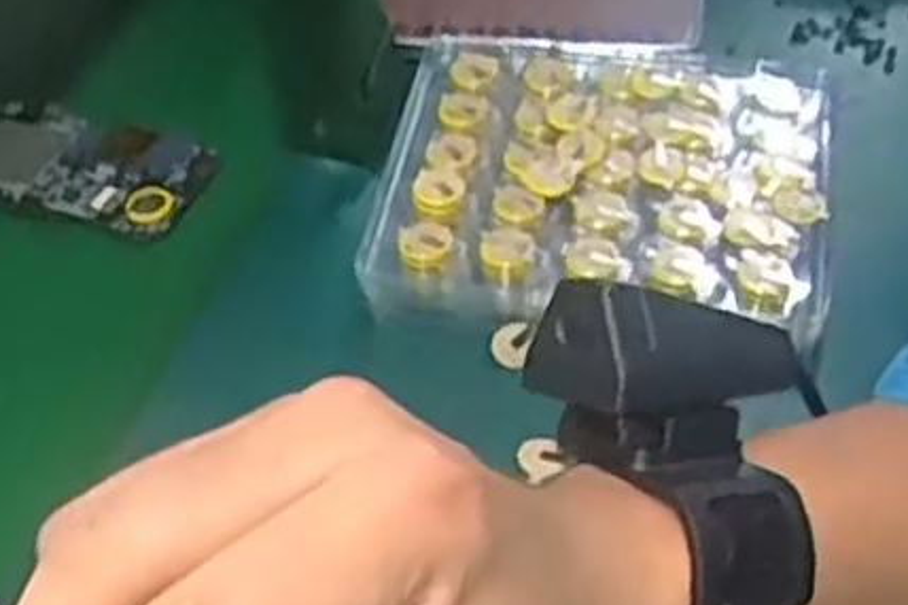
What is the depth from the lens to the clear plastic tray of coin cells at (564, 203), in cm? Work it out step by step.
Edge pixels: (383, 173), (831, 218)
True size across the view ≈ 17.6 cm
Apparent size = √((831 − 383)² + (218 − 173)²) = 450 px
Focal length ≈ 1350 px
Distance from the camera = focal length × true size / apparent size = 1350 × 17.6 / 450 = 52.8 cm
